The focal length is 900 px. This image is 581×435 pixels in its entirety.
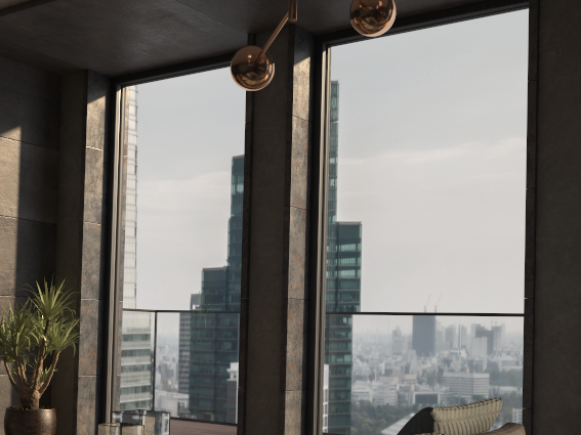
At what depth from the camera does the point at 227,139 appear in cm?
667

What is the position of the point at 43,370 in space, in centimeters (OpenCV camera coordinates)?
(-195, 120, 695)

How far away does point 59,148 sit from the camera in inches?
286

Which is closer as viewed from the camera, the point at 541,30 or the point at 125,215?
the point at 541,30

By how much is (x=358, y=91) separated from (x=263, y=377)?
1.99m

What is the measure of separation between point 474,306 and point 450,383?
0.49 metres

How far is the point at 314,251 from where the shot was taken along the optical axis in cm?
611

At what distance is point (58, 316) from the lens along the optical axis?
21.6ft

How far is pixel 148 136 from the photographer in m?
7.11

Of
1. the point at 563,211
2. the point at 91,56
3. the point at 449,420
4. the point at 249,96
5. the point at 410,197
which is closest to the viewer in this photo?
the point at 449,420

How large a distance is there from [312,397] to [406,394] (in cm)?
66

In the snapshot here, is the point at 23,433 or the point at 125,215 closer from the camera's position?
the point at 23,433

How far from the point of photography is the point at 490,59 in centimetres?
566

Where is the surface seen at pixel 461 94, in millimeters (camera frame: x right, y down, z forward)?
(1036, -741, 5727)

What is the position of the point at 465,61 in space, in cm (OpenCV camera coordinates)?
(106, -94, 574)

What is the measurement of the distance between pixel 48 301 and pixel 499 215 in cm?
308

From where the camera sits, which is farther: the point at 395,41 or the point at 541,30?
the point at 395,41

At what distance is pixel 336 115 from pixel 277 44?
617mm

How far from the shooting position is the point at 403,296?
5763mm

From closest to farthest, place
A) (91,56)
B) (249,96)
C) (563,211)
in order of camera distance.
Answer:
(563,211), (249,96), (91,56)

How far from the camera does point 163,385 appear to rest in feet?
22.1

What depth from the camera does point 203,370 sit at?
6.54 meters

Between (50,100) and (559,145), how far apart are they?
4017 millimetres
